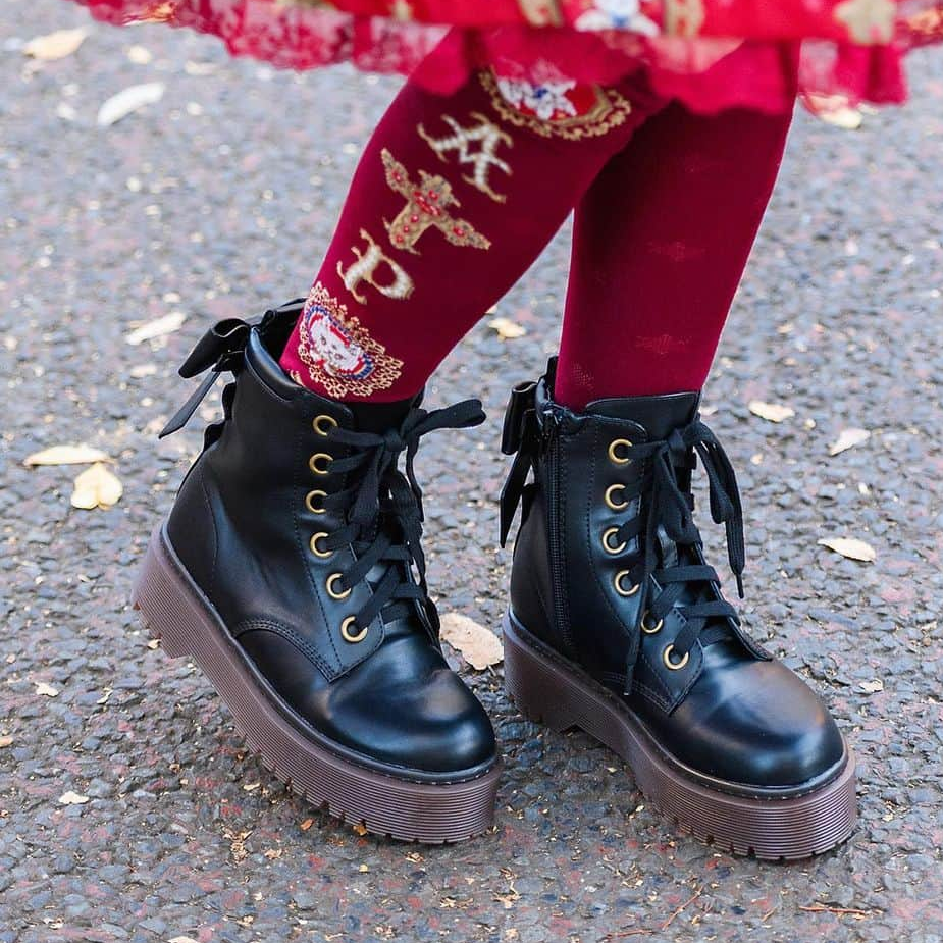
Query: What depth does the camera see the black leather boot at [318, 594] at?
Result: about 1.340 metres
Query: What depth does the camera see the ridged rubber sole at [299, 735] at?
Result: about 1.333 metres
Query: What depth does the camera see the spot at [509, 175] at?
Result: about 1.196 metres
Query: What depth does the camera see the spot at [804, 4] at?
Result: about 1.082 metres
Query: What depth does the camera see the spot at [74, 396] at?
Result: about 1.754 metres
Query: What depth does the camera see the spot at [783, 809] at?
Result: about 1.305 metres
